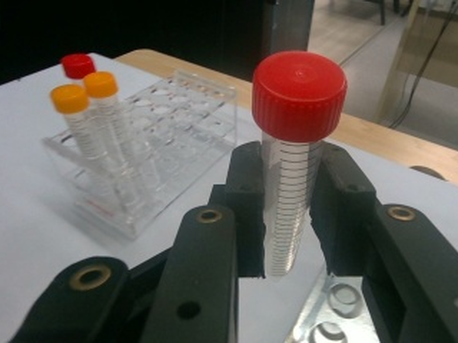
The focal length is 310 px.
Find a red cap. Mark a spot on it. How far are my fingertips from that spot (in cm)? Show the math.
Where the fingertips would meet: at (289, 189), depth ≈ 11.2 cm
Red cap: at (299, 82), depth ≈ 6.1 cm
Forward = object depth - fingertip depth = 6.1 - 11.2 = -5.1 cm
Right of the fingertips ≈ -0.2 cm
Down from the fingertips ≈ -2.4 cm
Total distance = sqrt(forward^2 + right^2 + down^2) = sqrt((-5.1)^2 + (-0.2)^2 + (-2.4)^2) = 5.6 cm
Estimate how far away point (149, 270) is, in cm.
6.6
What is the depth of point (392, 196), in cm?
31.7
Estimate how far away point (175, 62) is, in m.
0.57
